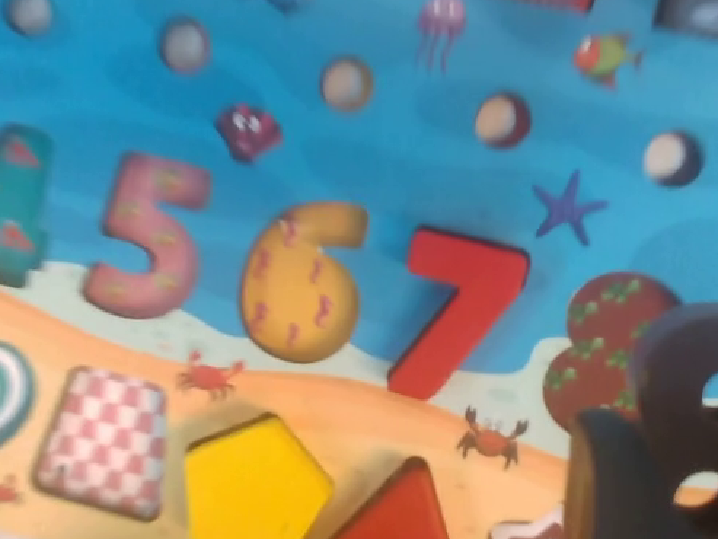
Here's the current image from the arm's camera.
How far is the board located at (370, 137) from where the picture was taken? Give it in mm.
207
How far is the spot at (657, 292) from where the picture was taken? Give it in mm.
198
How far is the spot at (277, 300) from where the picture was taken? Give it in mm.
214
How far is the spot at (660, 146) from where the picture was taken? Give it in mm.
197
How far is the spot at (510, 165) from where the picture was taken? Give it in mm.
202
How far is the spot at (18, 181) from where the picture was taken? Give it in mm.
224
